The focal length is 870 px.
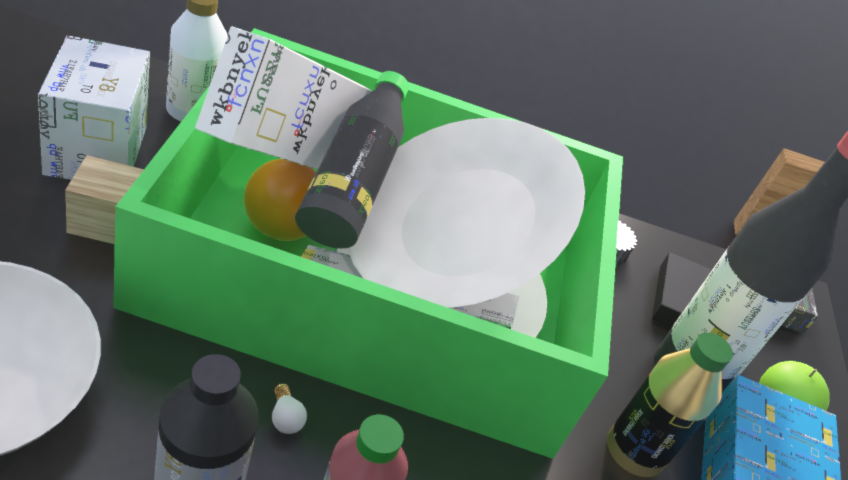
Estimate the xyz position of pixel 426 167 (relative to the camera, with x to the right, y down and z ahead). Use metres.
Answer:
(0.002, -0.068, 0.818)

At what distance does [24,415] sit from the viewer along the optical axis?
2.129 ft

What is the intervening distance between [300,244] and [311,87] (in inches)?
6.93

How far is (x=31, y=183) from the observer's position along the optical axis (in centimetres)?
82.2

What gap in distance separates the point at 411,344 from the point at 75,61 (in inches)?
16.59

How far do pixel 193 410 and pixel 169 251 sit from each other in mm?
177

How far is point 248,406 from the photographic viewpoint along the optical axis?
573mm

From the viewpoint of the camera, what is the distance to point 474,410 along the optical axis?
2.398 feet

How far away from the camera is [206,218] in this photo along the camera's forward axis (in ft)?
2.768

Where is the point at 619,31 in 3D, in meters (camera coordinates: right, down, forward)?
(0.762, -0.812, 3.384)

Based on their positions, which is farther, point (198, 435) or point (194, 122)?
point (194, 122)

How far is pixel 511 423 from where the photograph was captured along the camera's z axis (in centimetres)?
73.2

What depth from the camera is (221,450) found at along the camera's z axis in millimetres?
556

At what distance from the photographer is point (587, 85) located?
3024mm

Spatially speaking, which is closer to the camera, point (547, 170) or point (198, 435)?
point (198, 435)

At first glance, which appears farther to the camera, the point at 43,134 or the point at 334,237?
the point at 43,134

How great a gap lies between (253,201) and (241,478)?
0.936 feet

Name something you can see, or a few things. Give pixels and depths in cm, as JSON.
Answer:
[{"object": "box", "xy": [92, 105], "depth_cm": 77.9}, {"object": "bottle", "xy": [193, 55], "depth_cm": 88.3}]
